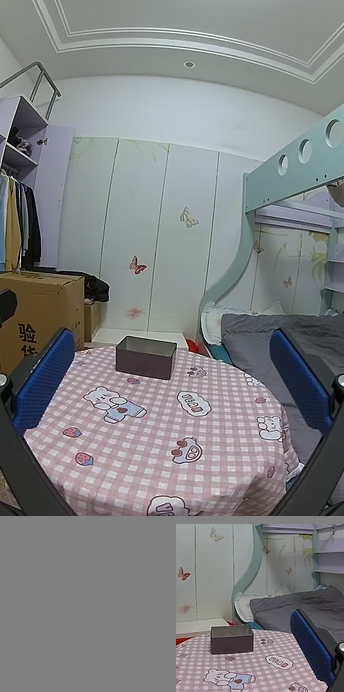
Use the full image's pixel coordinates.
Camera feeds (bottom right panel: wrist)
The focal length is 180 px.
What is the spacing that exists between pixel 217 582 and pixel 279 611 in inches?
26.86

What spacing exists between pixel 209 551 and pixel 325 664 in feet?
5.641

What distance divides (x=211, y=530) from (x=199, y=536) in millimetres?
139

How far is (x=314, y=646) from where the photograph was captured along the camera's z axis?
3.69 inches

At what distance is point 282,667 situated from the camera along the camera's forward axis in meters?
0.507

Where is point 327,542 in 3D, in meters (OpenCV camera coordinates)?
(0.881, -0.748, 2.008)

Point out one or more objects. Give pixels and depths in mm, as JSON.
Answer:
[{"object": "small grey metal box", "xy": [231, 639], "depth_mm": 570}]

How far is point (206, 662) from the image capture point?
518 millimetres

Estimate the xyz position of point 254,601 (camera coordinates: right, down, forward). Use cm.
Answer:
(-5.6, -5.9, 169.7)

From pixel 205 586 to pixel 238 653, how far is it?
1.250 m

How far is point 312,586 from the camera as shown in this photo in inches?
90.72

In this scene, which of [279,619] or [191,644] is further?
[279,619]

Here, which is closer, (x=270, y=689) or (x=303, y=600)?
(x=270, y=689)

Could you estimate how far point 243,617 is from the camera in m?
1.663

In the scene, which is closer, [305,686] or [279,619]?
[305,686]

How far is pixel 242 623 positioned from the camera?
5.458ft

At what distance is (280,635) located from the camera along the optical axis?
725mm

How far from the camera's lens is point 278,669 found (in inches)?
19.73
